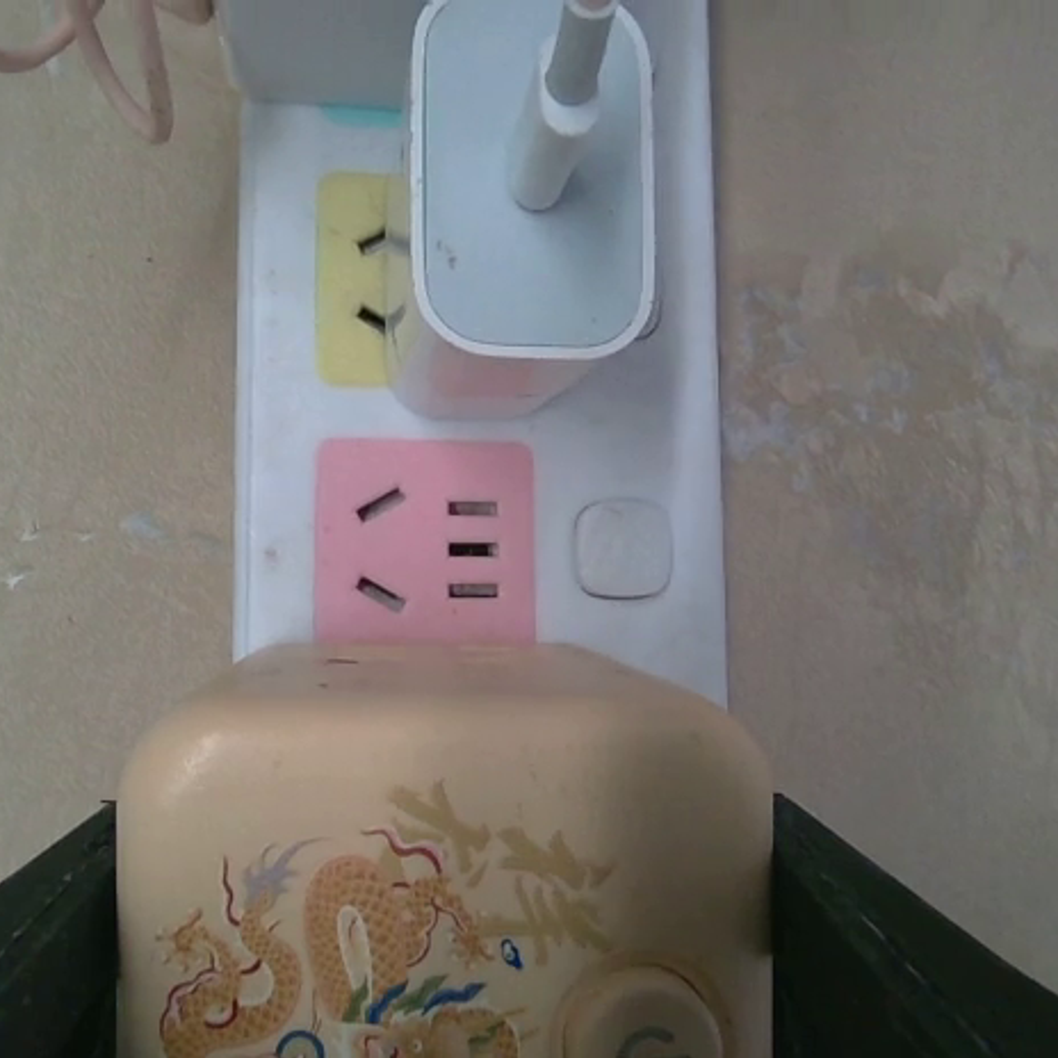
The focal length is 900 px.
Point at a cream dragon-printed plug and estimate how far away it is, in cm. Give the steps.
Pixel: (420, 872)
Edges: (119, 869), (769, 869)
Apparent span = 769 - 119 = 650 px
True span ~ 5.8 cm
Depth = focal length * true span / apparent span = 900 * 5.8 / 650 = 8.0 cm
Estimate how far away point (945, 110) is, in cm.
22.7
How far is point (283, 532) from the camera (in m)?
0.18
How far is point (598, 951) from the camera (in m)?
0.07
